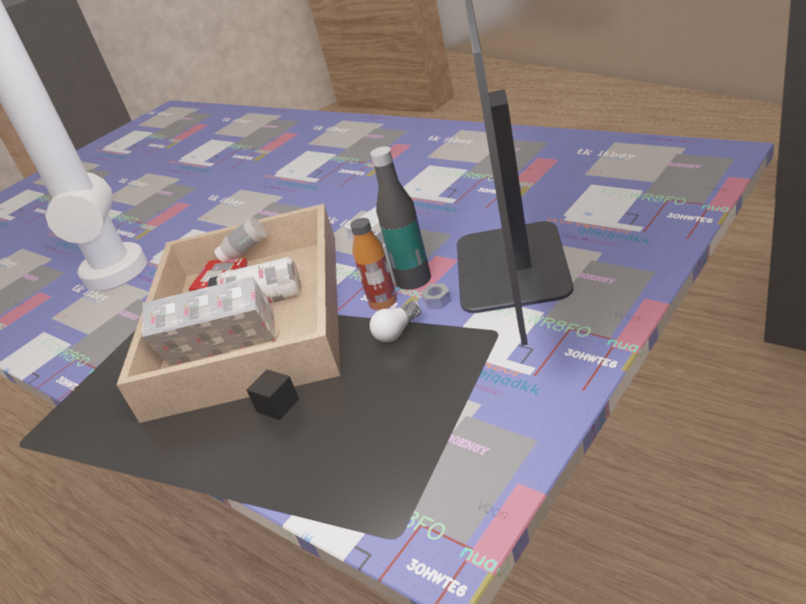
The photo places the nut at pixel 436,296 at a depth of 111 centimetres.
The depth of the surface at 429,232 is 131 centimetres.
The camera depth at the box at pixel 208,322 is 106 centimetres.
The vector from the nut at pixel 436,296 to the bottle at pixel 241,240 has a length of 39 centimetres.
The distance from the box at pixel 208,322 to the surface at 549,141 is 82 centimetres.
The range from the camera to the bottle at pixel 241,240 is 128 centimetres.
Looking at the surface at 549,141 and the surface at 799,331, the camera sits closer to the surface at 549,141.
The straight-line distance between the surface at 429,232 and the surface at 445,237 is 4 centimetres.
